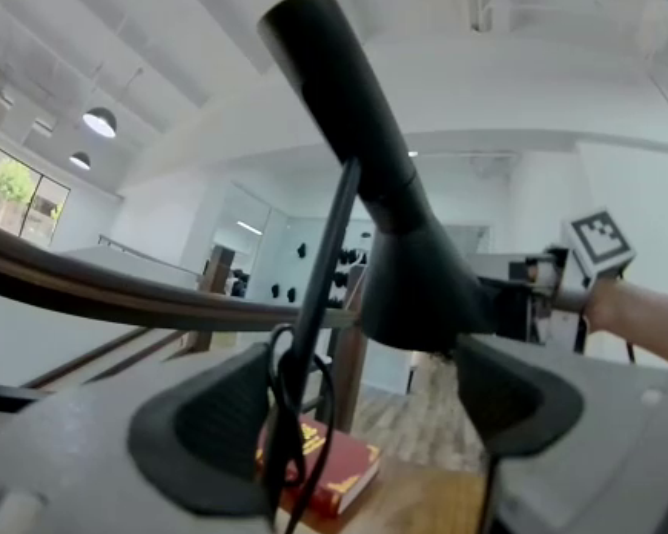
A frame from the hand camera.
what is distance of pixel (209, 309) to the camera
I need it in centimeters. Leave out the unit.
48.1
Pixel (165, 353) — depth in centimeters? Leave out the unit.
167.4
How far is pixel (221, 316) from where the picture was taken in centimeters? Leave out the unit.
50.8
